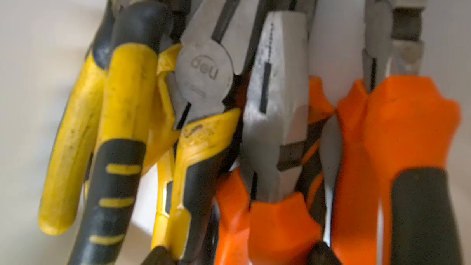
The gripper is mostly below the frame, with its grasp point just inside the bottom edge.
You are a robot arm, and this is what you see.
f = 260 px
How far must the jaws travel forward to reach the level of the pliers at [277, 95] in mm? A rough figure will do. Write numbers in words.
=> Eight millimetres.
Does reaching the pliers at [277, 95] mean moving the hand left or right?
=> Right.
Homework: in the wrist camera image, how far above or below the gripper axis is the pliers at [277, 95] in mm? A rough figure will do. Write numbers in words.
=> Up fifty-eight millimetres.
